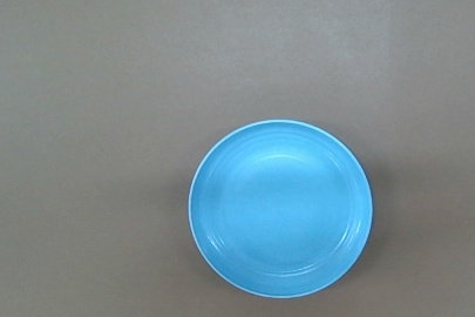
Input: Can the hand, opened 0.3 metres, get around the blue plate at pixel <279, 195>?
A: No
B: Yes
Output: B
